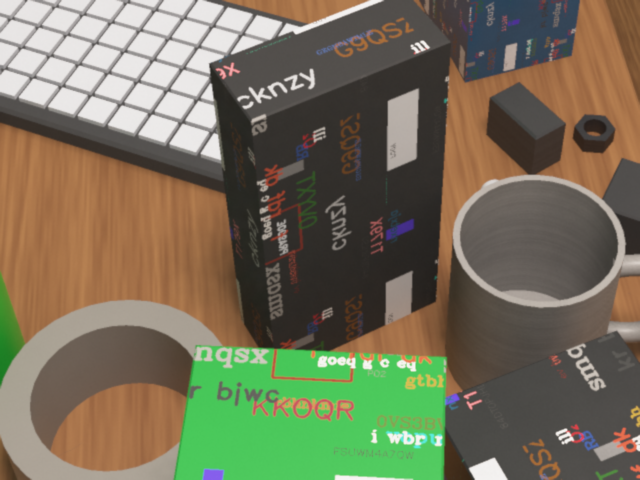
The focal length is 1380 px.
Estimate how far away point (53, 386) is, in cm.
63.4
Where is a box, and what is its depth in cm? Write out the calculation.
Pixel: (335, 173)
Opposite edges: (225, 191), (443, 163)
Apparent size = sqrt((443 - 225)**2 + (191 - 163)**2) = 220 px
Physical size ~ 9.7 cm
Depth = focal length * physical size / apparent size = 1380 * 9.7 / 220 = 60.8 cm
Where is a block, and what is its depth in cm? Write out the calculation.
Pixel: (525, 129)
Opposite edges: (492, 97), (559, 160)
Apparent size = sqrt((559 - 492)**2 + (160 - 97)**2) = 92 px
Physical size ~ 5.1 cm
Depth = focal length * physical size / apparent size = 1380 * 5.1 / 92 = 76.5 cm
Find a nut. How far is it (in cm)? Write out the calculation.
Pixel: (595, 126)
Opposite edges: (574, 131), (613, 135)
Apparent size = sqrt((613 - 574)**2 + (135 - 131)**2) = 39 px
Physical size ~ 2.1 cm
Depth = focal length * physical size / apparent size = 1380 * 2.1 / 39 = 74.3 cm
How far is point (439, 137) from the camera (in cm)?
59.9
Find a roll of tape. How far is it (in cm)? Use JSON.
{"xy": [89, 369], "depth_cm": 65.0}
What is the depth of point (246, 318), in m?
0.678
